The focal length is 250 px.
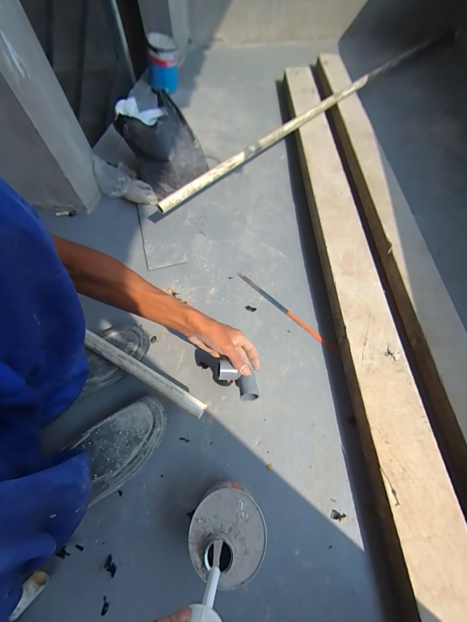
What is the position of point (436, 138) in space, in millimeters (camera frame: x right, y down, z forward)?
(735, -626, 914)

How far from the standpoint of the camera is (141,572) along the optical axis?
37.3cm

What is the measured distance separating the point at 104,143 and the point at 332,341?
0.985 metres

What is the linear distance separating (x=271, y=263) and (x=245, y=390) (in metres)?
0.350

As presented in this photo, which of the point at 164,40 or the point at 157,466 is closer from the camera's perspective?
the point at 157,466

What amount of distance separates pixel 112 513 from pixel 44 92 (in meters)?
0.788

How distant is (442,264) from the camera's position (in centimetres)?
63.6

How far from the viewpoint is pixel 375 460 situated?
419mm

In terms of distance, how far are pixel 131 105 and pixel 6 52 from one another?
0.904ft

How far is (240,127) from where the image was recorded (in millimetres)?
895

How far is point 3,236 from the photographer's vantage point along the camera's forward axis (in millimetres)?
177

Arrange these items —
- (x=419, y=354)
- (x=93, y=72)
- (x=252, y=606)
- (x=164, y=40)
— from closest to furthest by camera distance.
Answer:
(x=252, y=606) < (x=419, y=354) < (x=164, y=40) < (x=93, y=72)

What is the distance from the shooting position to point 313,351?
532 millimetres

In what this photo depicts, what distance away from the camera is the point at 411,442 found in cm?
40.9

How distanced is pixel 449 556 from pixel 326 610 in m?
0.187

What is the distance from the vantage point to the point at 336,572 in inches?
14.85

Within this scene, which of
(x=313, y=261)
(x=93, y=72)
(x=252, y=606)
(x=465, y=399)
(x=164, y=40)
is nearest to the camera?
(x=252, y=606)

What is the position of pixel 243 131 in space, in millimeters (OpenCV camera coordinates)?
(33, -629, 884)

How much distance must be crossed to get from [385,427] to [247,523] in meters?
0.263

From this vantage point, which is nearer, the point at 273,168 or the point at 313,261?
the point at 313,261

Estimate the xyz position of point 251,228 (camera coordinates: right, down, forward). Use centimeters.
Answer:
(5.0, -22.5, 69.0)

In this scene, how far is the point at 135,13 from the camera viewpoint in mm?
916

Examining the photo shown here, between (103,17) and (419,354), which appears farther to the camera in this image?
(103,17)
